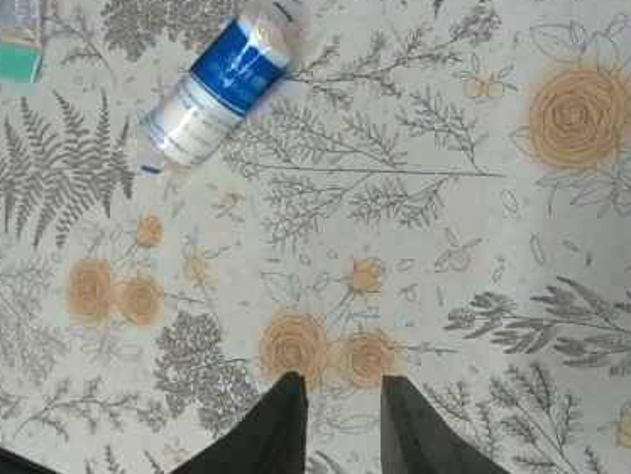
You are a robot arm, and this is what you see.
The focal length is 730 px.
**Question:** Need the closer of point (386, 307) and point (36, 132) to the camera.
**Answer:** point (386, 307)

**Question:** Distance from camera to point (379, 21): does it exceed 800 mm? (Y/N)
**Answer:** N

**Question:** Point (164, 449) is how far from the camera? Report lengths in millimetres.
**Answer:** 401

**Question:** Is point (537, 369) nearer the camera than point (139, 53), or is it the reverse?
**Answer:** point (537, 369)

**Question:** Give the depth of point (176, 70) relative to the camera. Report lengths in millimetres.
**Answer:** 421

